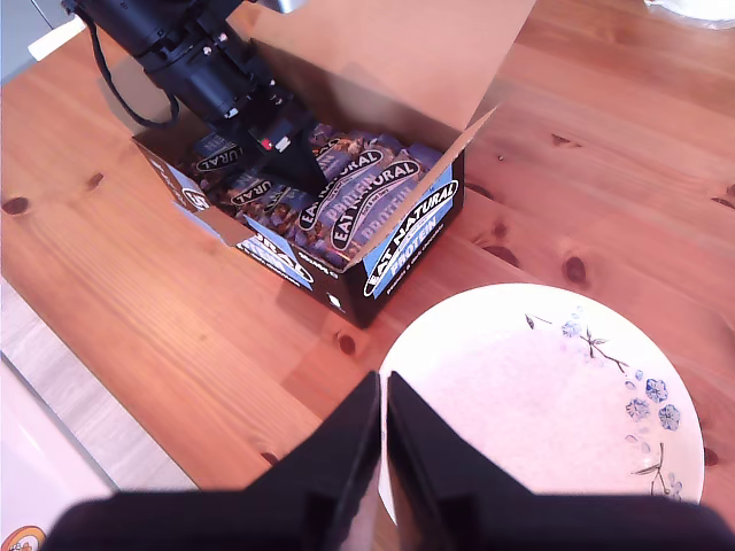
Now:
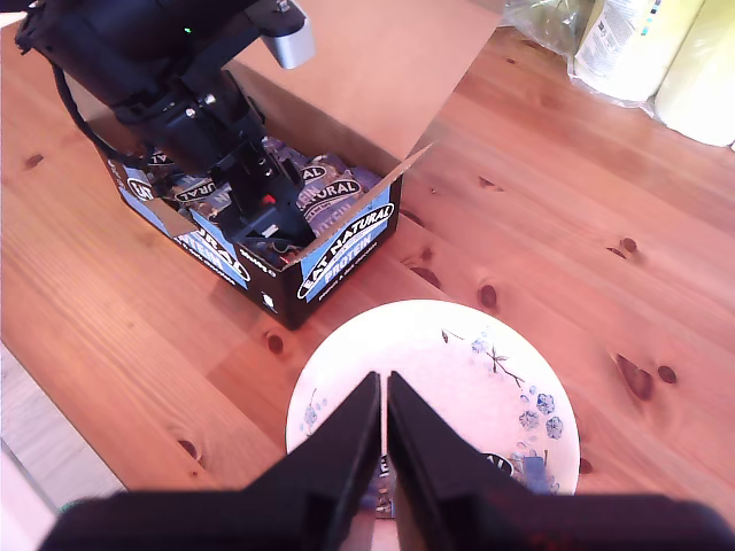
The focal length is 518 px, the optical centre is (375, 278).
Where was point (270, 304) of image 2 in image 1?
[337, 304]
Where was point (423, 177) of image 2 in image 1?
[487, 143]
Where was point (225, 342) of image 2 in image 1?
[297, 347]
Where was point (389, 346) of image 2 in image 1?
[470, 338]
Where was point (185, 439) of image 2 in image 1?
[268, 451]
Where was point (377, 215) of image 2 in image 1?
[440, 195]
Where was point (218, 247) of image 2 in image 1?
[277, 251]
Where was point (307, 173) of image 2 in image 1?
[362, 160]
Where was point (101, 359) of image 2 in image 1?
[179, 375]
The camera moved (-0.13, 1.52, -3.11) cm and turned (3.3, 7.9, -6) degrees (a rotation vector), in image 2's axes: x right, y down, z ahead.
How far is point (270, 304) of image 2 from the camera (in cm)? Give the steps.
Match in image 1: (337, 304)
Lens distortion: small
With the camera's turn undone = (337, 304) rotated by (-3.3, -7.9, 6) degrees = (260, 327)
Parallax in y = 327 − 304 = 23 px
Pixels from centre = 327 − 278 = 49 px
Depth = (focal length × move down − pixels from centre × move ahead) ÷ parallax = (518 × 1.52 − 49 × (-3.11)) ÷ 23 = (787.36 − (-152.39)) ÷ 23 = 939.75 ÷ 23 = 40.9 cm
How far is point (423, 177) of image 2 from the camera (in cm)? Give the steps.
Match in image 1: (487, 143)
Lens distortion: small
With the camera's turn undone = (487, 143) rotated by (-3.3, -7.9, 6) degrees = (425, 185)
Parallax in y = 185 − 177 = 8 px, too small to triangulate
Estimated depth ≈ 53.0 cm
